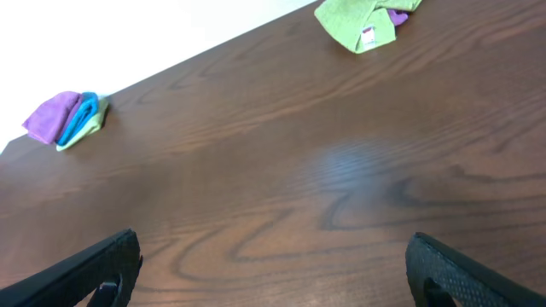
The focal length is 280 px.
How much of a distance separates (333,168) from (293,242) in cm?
11.8

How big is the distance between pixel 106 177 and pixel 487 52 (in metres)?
0.739

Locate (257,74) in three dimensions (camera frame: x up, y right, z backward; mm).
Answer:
(168, -29, -598)

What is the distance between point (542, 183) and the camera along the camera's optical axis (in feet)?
0.953

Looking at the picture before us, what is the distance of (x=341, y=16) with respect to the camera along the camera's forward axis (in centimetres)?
50.6

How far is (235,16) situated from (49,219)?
2.136ft

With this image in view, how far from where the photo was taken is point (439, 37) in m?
0.455

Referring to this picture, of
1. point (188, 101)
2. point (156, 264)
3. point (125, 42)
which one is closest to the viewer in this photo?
point (156, 264)

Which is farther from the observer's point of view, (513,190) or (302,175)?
(302,175)

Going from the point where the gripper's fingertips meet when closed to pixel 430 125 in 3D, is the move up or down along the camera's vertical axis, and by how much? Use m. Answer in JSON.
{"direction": "up", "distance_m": 0.071}

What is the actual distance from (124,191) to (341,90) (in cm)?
46.5

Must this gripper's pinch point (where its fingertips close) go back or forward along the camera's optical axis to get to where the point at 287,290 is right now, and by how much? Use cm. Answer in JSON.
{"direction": "forward", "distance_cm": 23.7}

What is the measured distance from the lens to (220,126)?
0.549 m

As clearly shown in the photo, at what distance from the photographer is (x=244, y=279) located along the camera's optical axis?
0.360 m

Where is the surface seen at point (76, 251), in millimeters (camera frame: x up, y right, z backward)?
(-186, -365, -515)

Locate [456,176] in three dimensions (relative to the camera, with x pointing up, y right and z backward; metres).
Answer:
(-0.029, 0.222, -0.327)

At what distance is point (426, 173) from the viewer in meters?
0.343

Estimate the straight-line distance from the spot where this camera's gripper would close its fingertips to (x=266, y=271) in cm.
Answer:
28.5

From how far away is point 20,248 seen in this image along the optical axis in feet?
1.931

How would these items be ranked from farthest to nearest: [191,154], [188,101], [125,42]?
[125,42]
[188,101]
[191,154]

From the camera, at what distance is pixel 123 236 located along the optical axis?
0.087 m

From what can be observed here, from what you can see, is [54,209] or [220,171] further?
[54,209]

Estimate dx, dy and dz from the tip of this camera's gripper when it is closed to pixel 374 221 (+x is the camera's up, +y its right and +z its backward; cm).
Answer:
(-4.9, 12.6, -24.2)

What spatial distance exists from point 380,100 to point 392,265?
247 millimetres

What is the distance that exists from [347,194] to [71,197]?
23.95 inches

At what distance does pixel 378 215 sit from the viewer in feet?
1.111

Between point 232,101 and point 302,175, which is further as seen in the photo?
point 232,101
